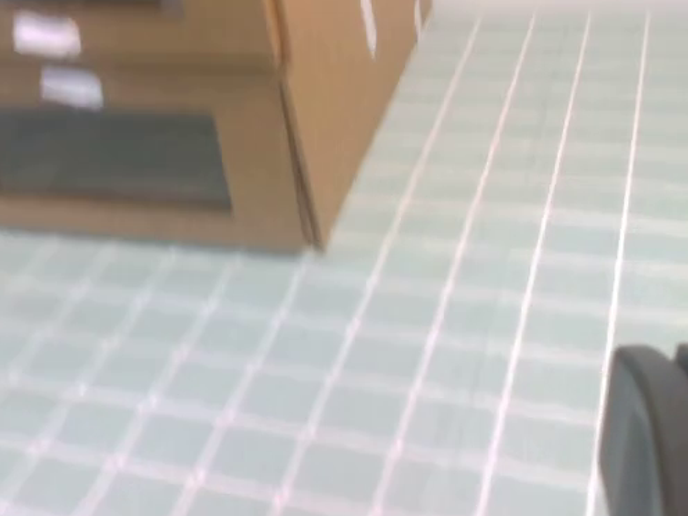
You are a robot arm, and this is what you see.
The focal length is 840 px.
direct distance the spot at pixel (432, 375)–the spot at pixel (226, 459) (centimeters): 12.5
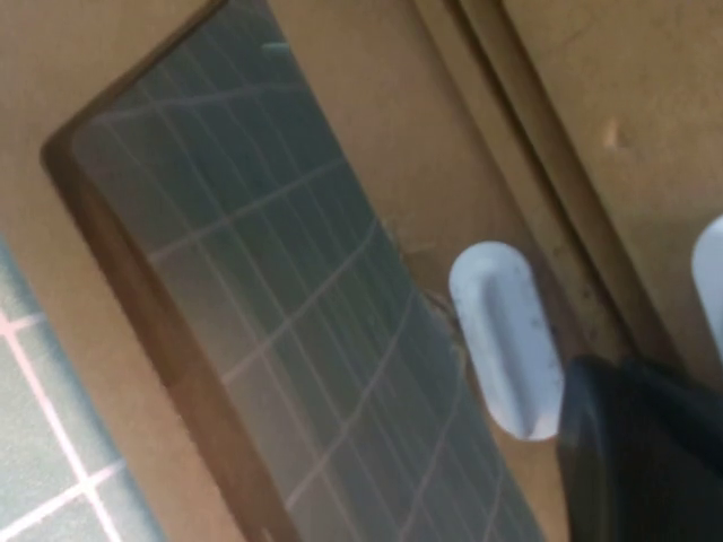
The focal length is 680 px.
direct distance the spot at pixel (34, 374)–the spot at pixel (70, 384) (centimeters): 1.1
